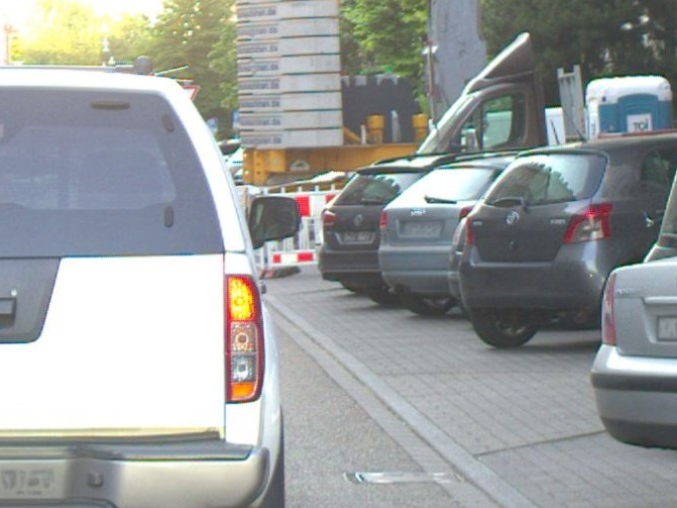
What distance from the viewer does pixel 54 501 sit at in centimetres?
1000

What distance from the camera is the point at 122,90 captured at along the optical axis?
10.3 metres

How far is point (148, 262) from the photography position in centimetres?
1005

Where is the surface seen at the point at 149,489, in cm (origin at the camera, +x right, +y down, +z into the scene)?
(-54, 67, 994)

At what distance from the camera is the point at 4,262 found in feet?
32.8

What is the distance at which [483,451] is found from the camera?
17.9m

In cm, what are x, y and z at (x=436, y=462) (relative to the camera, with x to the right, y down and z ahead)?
(49, 104, 1749)

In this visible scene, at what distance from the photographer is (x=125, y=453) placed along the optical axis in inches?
397

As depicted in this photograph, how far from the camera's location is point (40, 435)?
32.9 feet

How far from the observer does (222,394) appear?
1005cm

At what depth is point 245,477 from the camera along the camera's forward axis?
32.7 feet
